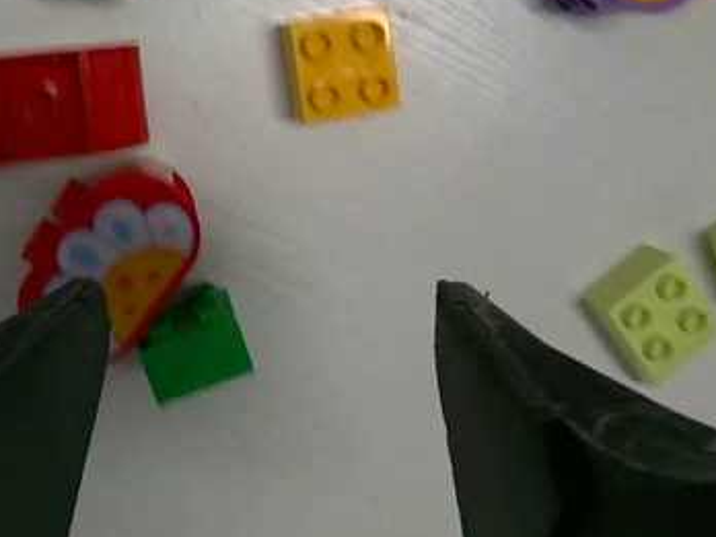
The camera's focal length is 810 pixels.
Width across the small green brick at (649,307), please. (Unit: centimeters) Format: JSON
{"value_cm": 3.6}
What is the depth value of the small green brick at (649,307)? (Unit: centimeters) Format: JSON
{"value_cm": 28.2}
The yellow brick at (338,54) width? (Unit: centimeters) Format: JSON
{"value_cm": 3.3}
